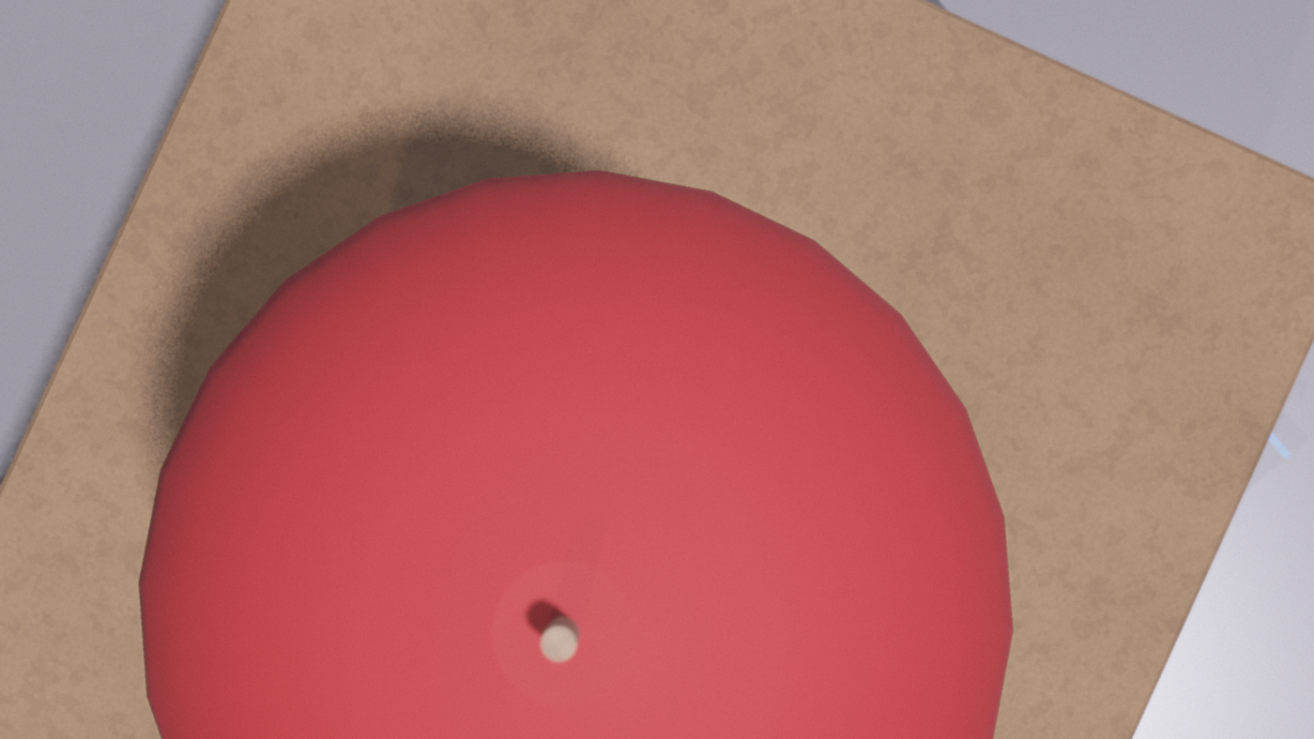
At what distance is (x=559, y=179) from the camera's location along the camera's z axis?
0.761ft

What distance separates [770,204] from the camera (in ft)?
1.264

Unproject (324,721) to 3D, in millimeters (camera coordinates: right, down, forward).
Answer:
(-26, 27, 209)

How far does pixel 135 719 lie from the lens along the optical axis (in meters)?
0.384

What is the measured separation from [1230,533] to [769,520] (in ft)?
0.962

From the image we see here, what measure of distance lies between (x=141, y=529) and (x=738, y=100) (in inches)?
4.10

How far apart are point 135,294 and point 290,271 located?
2.2cm

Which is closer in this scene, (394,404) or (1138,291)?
(394,404)

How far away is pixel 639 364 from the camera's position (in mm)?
210

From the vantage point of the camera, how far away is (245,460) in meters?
0.216

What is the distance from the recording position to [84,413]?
1.262 feet

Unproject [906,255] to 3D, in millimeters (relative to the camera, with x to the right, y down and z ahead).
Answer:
(35, -16, 385)

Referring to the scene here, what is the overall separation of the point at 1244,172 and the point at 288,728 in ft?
0.706

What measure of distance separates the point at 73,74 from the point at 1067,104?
192 mm

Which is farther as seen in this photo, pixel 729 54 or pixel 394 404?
pixel 729 54

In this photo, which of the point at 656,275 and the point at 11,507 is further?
the point at 11,507

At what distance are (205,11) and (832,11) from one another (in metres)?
0.147

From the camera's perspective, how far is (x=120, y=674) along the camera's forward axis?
38.4cm

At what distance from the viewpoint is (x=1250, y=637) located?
0.485 m

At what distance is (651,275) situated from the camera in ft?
0.708

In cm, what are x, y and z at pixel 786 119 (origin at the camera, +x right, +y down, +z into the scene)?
(1.8, -3.6, 38.6)
